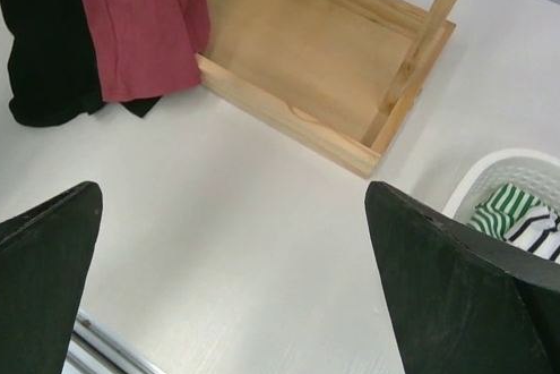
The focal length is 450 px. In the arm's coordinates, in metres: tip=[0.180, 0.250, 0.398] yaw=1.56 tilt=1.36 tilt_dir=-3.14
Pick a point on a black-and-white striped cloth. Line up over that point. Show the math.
Black-and-white striped cloth: at (545, 234)
Going straight down, the gripper lands at: (251, 309)
Gap right in the picture ≈ 0.298 m
Gap up in the picture ≈ 0.061 m
Picture right, in the arm's axes = (cos(yaw), sin(yaw)) = (cos(1.56), sin(1.56)) = (0.011, 1.000)
Picture up, in the arm's axes = (-sin(yaw), cos(yaw)) = (-1.000, 0.011)
Move = gap right * picture right + gap up * picture up = 0.298 * (0.011, 1.000) + 0.061 * (-1.000, 0.011) = (-0.058, 0.299) m
Goal = tip + move = (0.180, 0.250) + (-0.058, 0.299) = (0.122, 0.549) m
Distance to move = sqrt((-0.058)^2 + 0.299^2) = 0.305 m
Lined up before moving (within 0.02 m)? 0.305 >= 0.02, so no
